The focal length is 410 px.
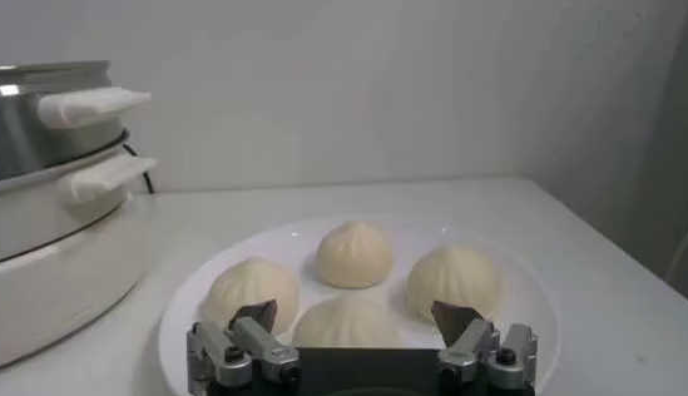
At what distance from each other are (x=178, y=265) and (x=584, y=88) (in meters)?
0.617

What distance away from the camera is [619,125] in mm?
636

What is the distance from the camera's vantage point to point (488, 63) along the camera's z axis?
1.992 ft

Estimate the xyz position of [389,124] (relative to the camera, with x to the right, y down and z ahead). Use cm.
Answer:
(6.9, -11.3, 64.3)

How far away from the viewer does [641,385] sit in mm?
280

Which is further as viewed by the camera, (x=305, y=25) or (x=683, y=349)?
(x=305, y=25)

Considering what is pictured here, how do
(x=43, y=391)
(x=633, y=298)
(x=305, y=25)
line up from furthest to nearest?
(x=305, y=25)
(x=633, y=298)
(x=43, y=391)

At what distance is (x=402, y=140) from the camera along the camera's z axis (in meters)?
0.653

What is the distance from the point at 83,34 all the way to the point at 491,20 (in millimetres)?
595

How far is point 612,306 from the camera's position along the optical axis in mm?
362

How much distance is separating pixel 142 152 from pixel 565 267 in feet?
2.062

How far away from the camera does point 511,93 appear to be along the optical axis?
0.622 metres

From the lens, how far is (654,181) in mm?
666

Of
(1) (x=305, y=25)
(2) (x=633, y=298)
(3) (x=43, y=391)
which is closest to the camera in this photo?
(3) (x=43, y=391)

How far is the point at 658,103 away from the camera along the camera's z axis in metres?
0.621

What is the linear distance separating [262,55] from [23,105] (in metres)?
0.366

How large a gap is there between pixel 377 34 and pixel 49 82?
1.382ft

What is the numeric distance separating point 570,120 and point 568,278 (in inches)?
12.77

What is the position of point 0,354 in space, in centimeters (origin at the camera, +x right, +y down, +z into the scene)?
(-25.7, 11.6, 29.5)

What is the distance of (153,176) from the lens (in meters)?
0.677

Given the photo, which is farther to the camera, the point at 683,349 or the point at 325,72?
the point at 325,72

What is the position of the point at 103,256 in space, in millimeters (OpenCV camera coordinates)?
(-222, 54, 370)

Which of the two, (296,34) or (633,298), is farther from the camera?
(296,34)
